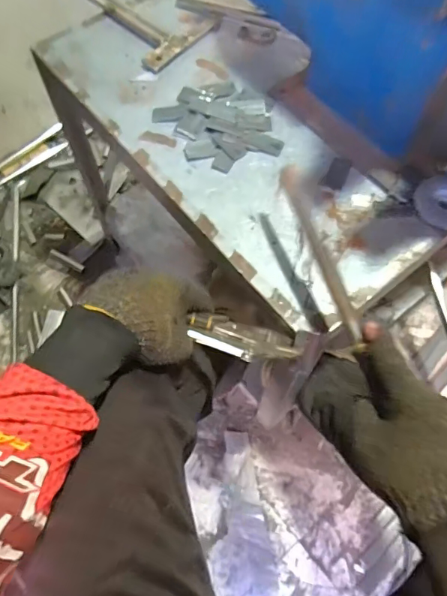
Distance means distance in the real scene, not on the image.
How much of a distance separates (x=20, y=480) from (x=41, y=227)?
0.94m

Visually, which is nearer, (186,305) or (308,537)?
(186,305)

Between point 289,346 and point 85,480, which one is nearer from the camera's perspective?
point 85,480

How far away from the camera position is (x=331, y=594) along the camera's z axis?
0.82m

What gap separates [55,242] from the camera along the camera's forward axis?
1.10 meters

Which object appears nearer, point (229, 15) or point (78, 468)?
point (78, 468)

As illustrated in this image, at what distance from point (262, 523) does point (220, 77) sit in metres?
0.77

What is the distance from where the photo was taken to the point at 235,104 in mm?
616

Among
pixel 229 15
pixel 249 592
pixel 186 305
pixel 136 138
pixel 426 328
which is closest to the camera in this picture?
pixel 186 305

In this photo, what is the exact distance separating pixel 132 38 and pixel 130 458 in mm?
591

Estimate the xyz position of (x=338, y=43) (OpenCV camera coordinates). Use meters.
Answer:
(0.136, -0.300, 0.545)

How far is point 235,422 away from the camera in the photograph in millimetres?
944

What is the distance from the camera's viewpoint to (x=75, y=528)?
0.35 m

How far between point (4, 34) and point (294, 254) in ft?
2.99

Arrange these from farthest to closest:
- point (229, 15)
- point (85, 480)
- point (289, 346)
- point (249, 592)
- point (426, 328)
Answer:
1. point (426, 328)
2. point (249, 592)
3. point (229, 15)
4. point (289, 346)
5. point (85, 480)

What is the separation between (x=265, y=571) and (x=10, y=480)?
2.307 ft

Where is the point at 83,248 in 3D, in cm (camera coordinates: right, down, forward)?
(-33.2, -11.7, 109.4)

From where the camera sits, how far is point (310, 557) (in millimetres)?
848

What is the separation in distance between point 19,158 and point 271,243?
955mm

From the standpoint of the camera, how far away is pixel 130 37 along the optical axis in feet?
2.21

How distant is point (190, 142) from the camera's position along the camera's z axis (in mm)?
595

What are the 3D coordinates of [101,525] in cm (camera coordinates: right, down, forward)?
(-9.3, 17.4, 35.4)

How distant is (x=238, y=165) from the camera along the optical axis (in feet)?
1.91
